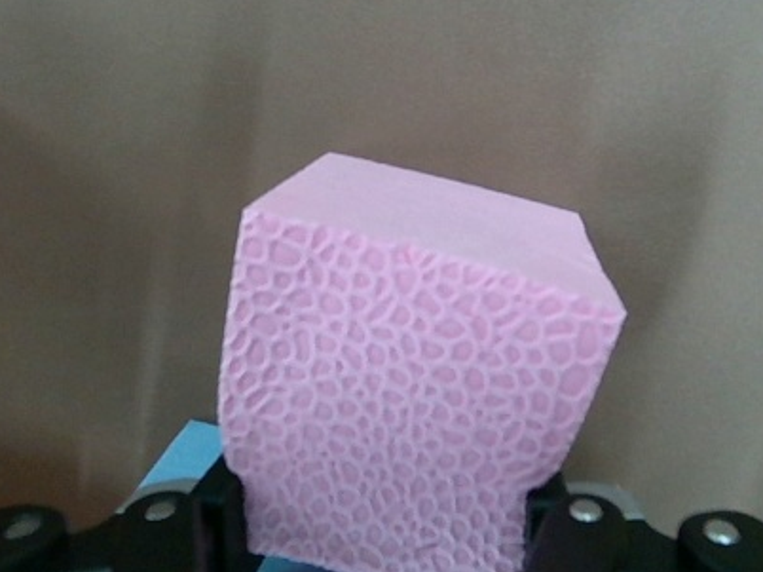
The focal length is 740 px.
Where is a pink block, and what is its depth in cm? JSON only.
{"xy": [424, 324], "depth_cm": 11.6}
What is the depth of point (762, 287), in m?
0.17
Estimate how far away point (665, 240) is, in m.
0.17
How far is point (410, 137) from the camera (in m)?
0.17
